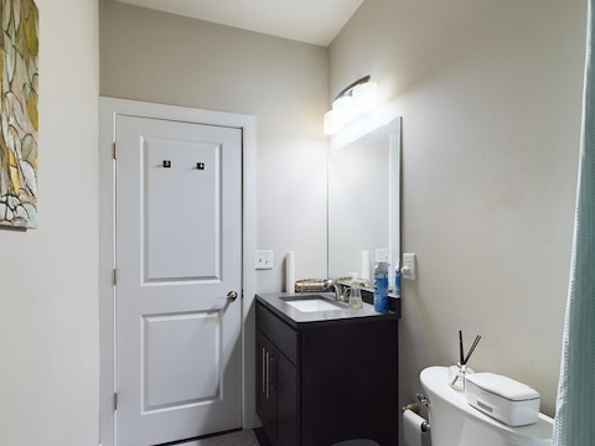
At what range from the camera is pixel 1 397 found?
2.41 feet

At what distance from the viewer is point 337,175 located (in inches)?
87.7

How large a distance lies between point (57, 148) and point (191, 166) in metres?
0.83

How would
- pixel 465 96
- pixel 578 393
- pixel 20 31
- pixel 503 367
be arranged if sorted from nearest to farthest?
pixel 578 393, pixel 20 31, pixel 503 367, pixel 465 96

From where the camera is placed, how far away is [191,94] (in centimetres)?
204

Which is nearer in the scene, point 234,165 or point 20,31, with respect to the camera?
point 20,31

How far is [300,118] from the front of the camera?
91.0 inches

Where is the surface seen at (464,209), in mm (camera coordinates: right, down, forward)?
(635, -43, 1282)

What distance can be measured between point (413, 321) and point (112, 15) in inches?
92.2

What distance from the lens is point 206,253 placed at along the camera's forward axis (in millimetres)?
1979

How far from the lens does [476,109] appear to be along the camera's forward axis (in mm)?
1254

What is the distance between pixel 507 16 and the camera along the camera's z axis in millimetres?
1157

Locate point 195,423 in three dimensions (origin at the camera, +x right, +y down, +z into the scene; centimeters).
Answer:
(-64, 124, 188)

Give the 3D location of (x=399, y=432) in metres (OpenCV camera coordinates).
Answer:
(0.50, 1.04, 1.54)

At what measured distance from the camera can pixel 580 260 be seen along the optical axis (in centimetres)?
70

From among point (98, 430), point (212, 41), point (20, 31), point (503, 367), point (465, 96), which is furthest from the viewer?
point (212, 41)

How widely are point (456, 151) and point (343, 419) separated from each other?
1.26 m

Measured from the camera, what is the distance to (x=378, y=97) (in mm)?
1831

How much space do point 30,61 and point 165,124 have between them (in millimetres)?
1009

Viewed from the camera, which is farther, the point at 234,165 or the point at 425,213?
the point at 234,165

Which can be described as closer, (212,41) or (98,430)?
(98,430)

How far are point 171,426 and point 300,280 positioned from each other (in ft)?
3.93

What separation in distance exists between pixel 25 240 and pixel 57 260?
0.27 metres
